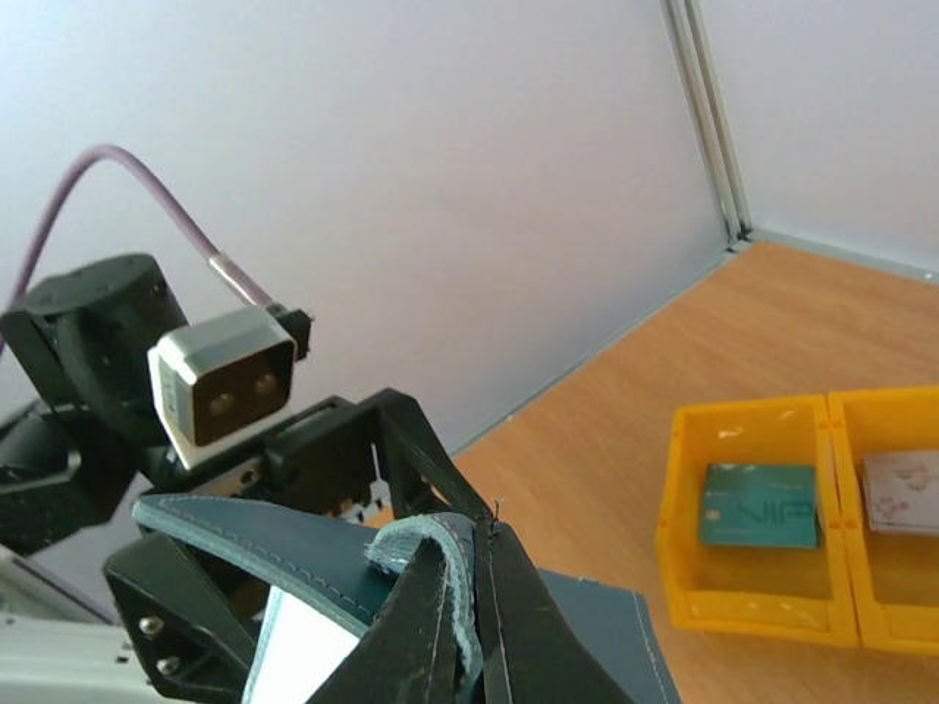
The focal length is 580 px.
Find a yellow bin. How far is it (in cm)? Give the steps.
Location: (778, 426)
Edges: (732, 404), (762, 633)
Size in pixels = √((762 - 732)² + (633 - 404)²) = 231 px
Real size ≈ 17.9 cm
Distance = focal length · real size / size in pixels = 580 · 17.9 / 231 = 44.9 cm
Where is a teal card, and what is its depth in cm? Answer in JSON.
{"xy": [754, 505], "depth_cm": 47.8}
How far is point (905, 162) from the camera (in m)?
0.575
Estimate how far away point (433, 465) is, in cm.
24.4
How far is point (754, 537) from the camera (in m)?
0.457
